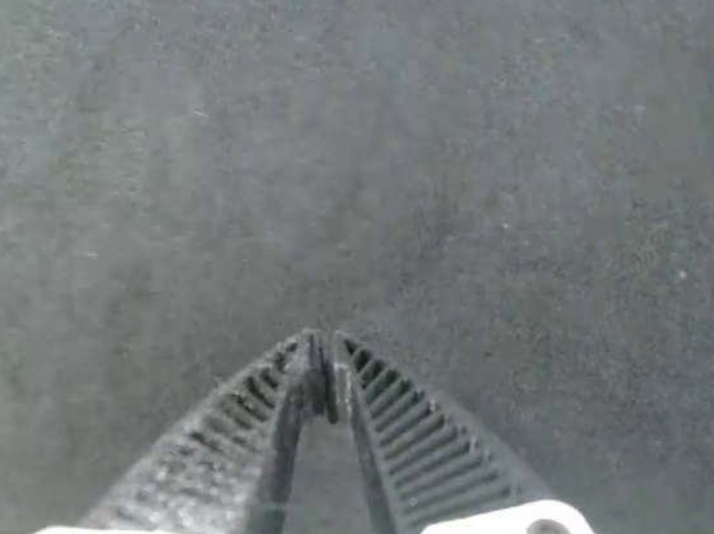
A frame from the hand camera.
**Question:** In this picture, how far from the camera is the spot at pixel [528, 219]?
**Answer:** 16.6 cm

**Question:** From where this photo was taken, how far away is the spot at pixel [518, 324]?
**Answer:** 16.2 cm

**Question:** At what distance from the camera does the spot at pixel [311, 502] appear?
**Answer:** 15.6 cm

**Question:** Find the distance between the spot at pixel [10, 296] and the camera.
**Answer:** 16.9 cm

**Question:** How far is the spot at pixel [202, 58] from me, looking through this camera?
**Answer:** 17.9 cm

